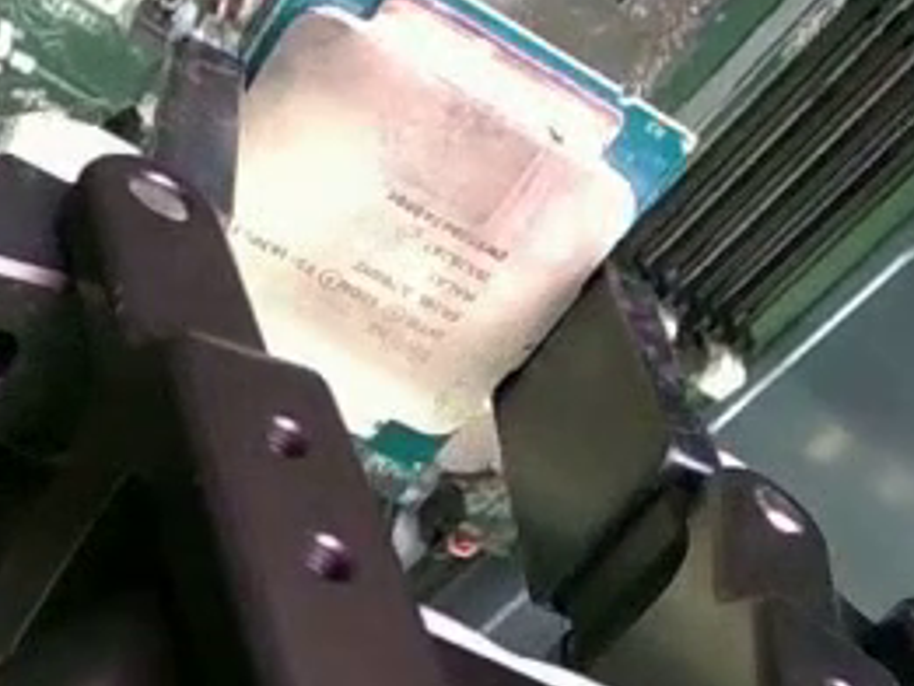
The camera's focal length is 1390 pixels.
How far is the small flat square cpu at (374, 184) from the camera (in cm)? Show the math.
Physical size: about 4.4 cm
Edge pixels: (239, 97), (565, 308)
Size in the image = sqrt((565 - 239)^2 + (308 - 97)^2) = 388 px
Depth = focal length * physical size / size in the image = 1390 * 4.4 / 388 = 15.8 cm
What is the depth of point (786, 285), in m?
0.30
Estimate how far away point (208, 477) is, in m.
0.08
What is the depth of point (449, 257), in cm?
15.2
